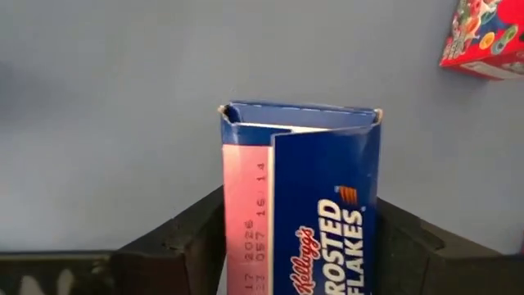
1. Distance of the box @ (300, 150) from the gripper fingertips? Tell me briefly.
The gap is 48 mm.
